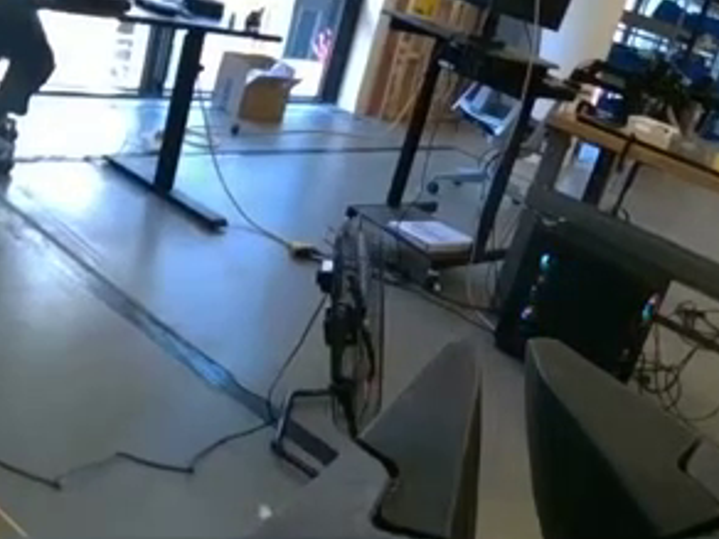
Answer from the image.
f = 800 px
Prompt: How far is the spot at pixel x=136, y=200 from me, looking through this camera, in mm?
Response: 3255 mm

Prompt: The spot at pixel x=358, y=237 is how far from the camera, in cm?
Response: 209.8 cm

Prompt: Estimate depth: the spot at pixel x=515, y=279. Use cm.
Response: 286.4 cm

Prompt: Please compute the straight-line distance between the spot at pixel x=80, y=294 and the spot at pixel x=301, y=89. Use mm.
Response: 3214 mm

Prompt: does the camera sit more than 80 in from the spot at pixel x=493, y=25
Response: yes

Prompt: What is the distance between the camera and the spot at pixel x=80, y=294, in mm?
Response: 2473 mm

